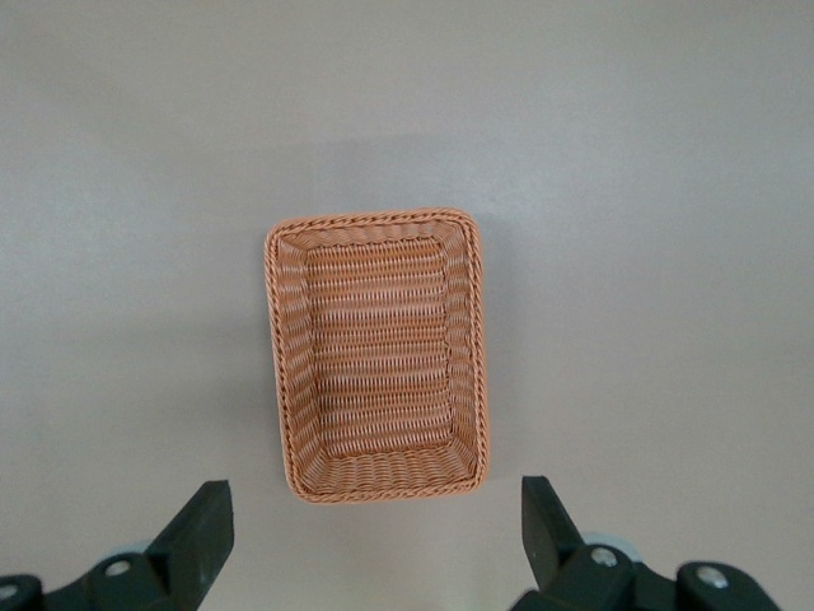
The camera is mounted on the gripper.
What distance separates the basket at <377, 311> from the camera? approximately 62cm
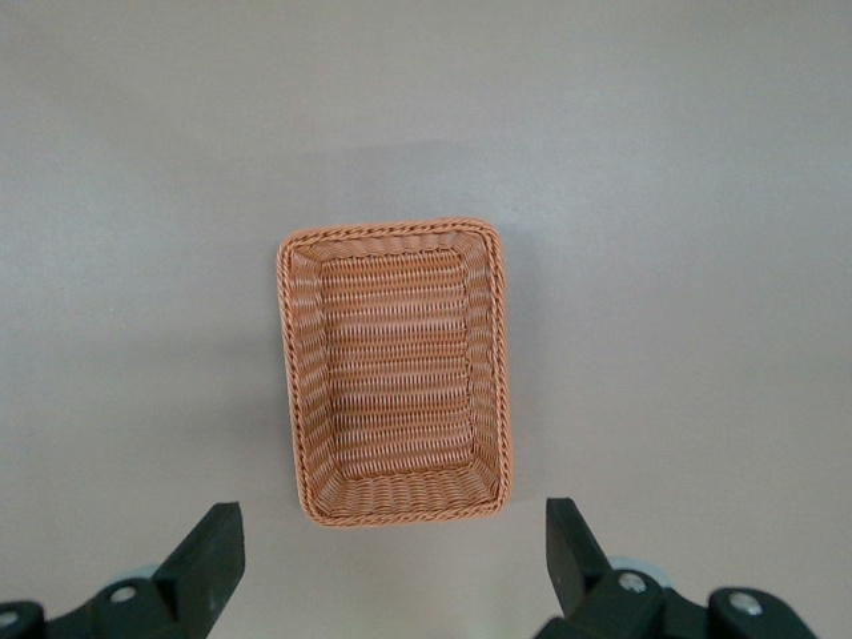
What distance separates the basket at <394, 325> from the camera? approximately 62cm
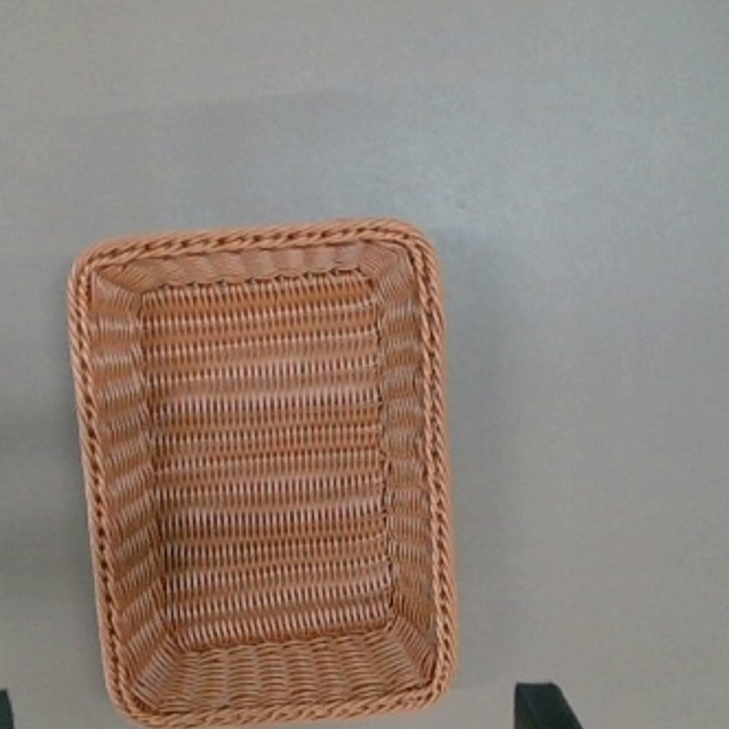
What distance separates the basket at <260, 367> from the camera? approximately 62cm
